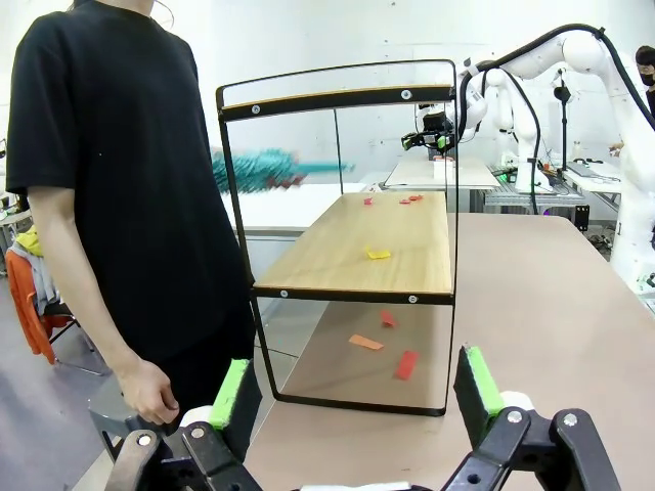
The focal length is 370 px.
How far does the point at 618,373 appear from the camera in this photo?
377mm

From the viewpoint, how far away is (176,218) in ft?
1.74

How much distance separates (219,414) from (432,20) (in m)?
3.48

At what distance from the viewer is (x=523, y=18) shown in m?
2.46

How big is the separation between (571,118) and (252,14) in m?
2.77

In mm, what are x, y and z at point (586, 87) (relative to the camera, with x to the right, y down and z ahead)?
(2272, -1598, 2523)

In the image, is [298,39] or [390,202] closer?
[390,202]

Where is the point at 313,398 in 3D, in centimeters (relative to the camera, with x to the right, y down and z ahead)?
(-2.6, 16.1, 42.4)

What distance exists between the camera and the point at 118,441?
3.395 feet

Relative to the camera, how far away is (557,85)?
1866 mm

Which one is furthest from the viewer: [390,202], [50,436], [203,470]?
[50,436]

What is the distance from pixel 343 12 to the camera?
2.81 metres

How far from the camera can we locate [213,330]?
0.62m

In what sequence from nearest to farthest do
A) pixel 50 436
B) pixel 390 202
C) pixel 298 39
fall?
pixel 390 202 → pixel 50 436 → pixel 298 39

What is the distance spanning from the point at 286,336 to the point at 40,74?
1.85m

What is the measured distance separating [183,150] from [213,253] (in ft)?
0.60

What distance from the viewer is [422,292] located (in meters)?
0.33

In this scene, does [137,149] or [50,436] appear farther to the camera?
[50,436]

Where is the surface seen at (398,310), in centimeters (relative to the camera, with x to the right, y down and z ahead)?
(10.5, 7.7, 60.5)

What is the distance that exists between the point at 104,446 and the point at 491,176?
212.2cm

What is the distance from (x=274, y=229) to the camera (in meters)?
1.10

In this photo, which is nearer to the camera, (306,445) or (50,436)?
(306,445)

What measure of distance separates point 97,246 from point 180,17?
1.76 metres
